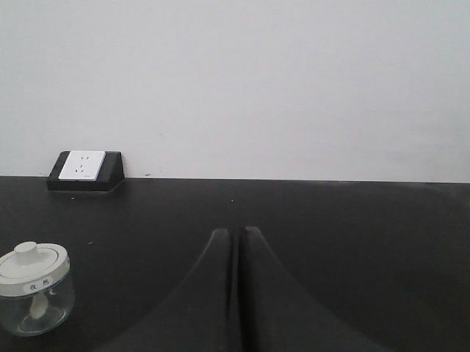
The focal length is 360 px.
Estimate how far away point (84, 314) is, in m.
0.462
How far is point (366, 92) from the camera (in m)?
0.815
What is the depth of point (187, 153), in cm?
89.5
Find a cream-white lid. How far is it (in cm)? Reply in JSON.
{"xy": [31, 268], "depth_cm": 41.1}
